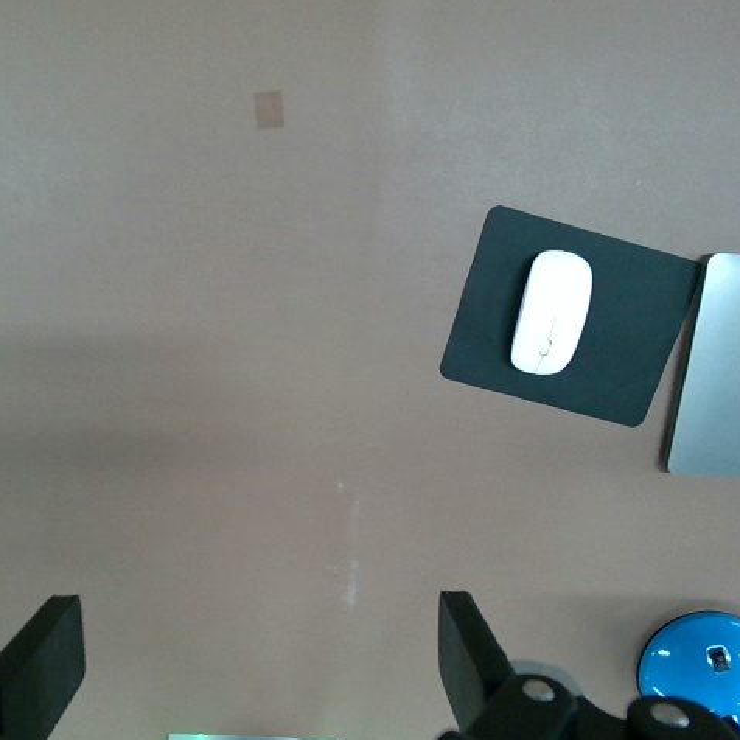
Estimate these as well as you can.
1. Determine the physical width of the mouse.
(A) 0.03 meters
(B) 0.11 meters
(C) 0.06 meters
C
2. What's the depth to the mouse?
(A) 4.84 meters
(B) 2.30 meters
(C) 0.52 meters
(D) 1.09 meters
C
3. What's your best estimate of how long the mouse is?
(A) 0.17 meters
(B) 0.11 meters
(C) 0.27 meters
B
